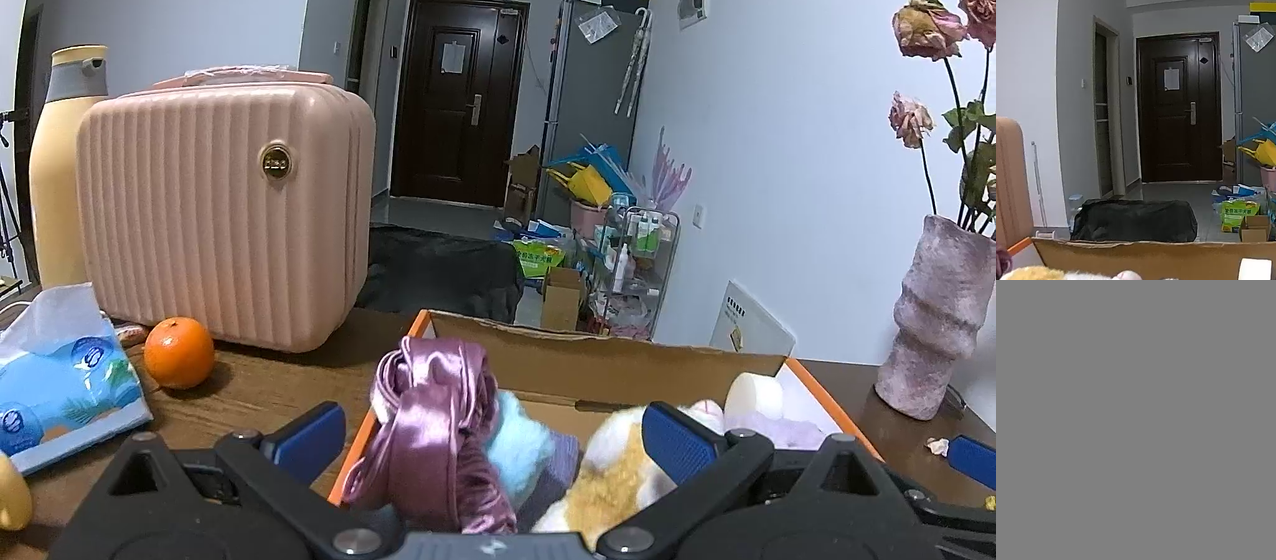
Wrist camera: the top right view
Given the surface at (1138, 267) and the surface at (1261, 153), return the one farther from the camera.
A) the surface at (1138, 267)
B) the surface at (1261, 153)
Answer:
B) the surface at (1261, 153)
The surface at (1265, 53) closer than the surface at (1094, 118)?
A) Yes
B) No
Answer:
A) Yes
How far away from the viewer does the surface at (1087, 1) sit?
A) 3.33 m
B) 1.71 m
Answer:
A) 3.33 m
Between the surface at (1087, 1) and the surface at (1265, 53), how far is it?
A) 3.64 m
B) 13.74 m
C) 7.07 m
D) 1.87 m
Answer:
D) 1.87 m
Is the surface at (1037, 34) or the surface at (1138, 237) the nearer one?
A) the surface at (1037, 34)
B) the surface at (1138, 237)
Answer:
B) the surface at (1138, 237)
